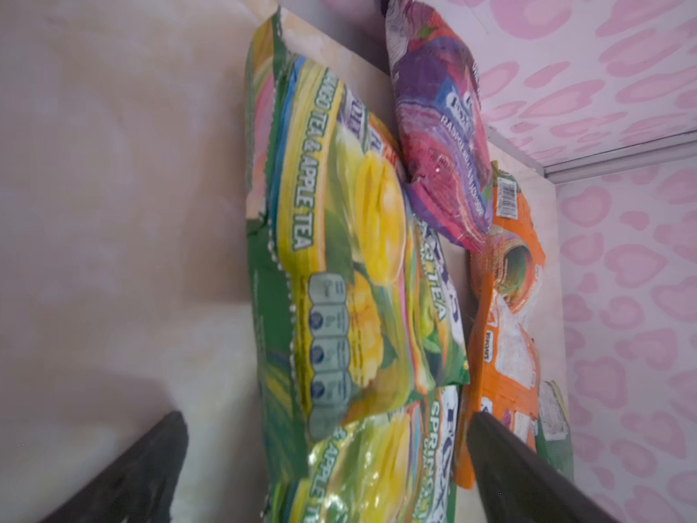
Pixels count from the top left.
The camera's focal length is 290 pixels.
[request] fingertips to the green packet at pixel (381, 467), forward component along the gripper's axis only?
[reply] approximately 10 mm
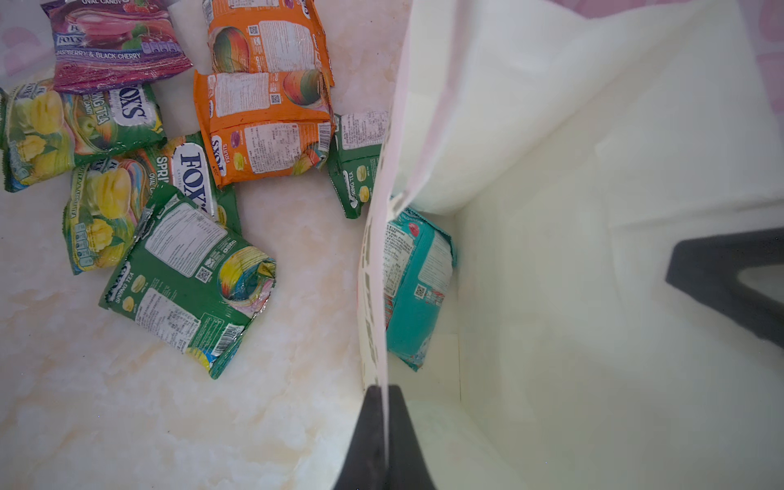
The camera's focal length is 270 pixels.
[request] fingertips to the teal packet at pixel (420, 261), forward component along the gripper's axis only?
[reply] approximately 171 mm
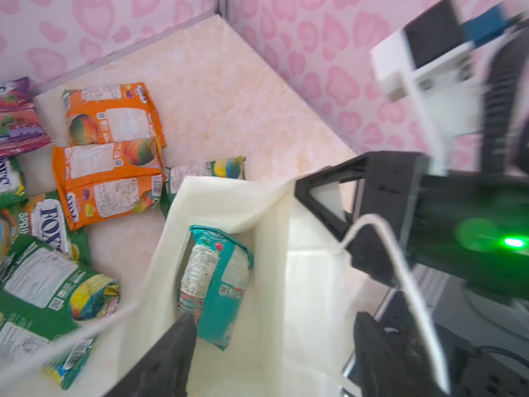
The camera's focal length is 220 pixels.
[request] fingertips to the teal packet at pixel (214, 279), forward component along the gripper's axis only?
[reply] approximately 155 mm
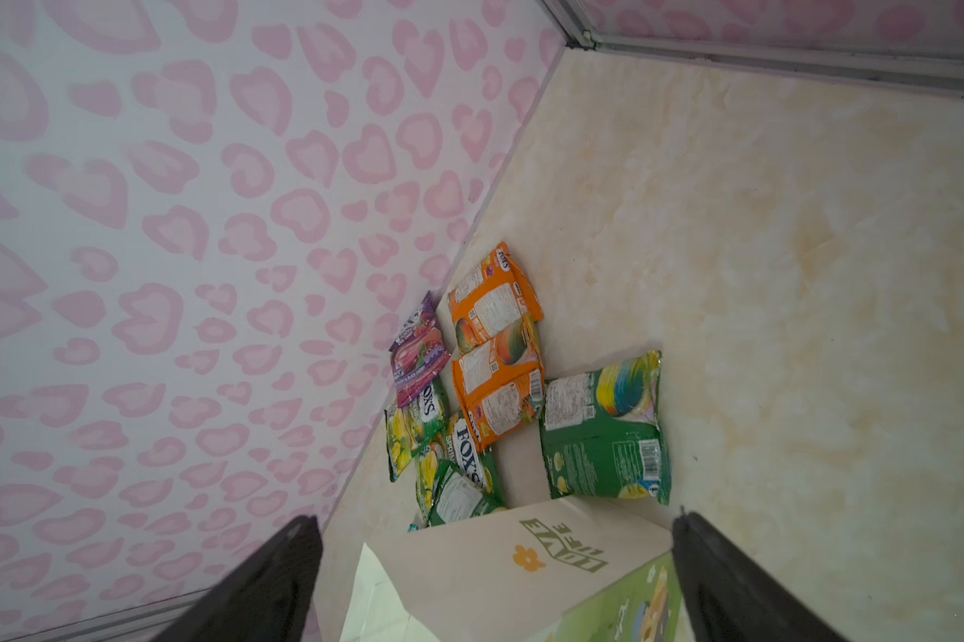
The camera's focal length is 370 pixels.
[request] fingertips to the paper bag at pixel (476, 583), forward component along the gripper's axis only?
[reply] approximately 70 mm
